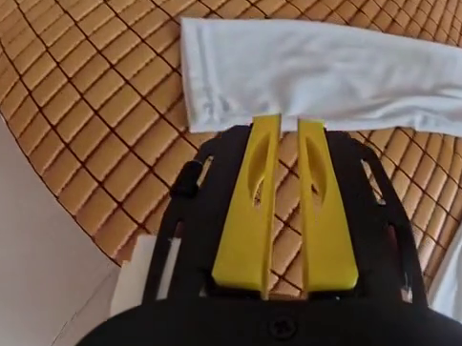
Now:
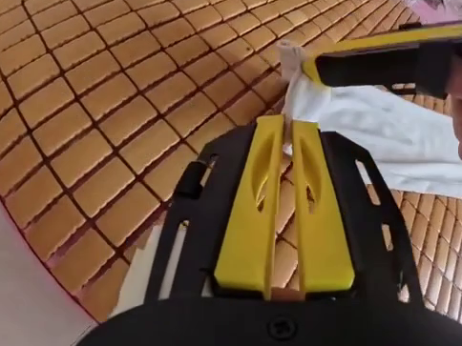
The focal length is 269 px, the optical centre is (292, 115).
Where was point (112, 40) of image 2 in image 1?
[78, 17]
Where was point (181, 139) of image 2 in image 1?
[125, 81]
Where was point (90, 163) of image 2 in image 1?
[65, 107]
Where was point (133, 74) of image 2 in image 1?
[92, 39]
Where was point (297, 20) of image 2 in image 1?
out of view
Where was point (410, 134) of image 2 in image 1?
[372, 59]
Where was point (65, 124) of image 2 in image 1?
[49, 84]
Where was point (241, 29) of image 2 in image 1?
out of view
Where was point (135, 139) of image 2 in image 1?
[93, 86]
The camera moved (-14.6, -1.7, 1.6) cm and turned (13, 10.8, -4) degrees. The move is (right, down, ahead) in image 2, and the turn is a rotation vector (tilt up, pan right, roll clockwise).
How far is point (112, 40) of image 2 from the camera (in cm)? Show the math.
In image 1: (78, 17)
Lens distortion: too large to triangulate
Depth by eye ≈ 22.6 cm
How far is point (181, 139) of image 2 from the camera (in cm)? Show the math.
In image 1: (125, 81)
Lens distortion: too large to triangulate
Depth by eye ≈ 22.4 cm
